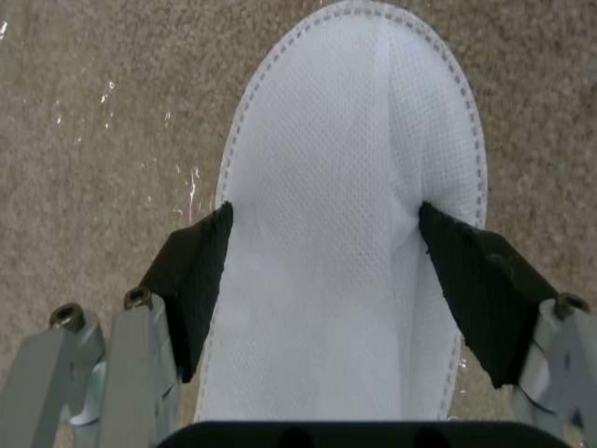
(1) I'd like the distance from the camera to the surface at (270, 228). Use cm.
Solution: about 15.7 cm
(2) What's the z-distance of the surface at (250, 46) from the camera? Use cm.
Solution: about 14.5 cm
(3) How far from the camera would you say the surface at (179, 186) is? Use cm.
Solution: about 16.1 cm
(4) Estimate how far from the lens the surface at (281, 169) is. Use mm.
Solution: about 149 mm
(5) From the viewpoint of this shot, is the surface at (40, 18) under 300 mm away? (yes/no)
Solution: yes
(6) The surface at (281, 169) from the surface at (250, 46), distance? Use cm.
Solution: about 4.6 cm
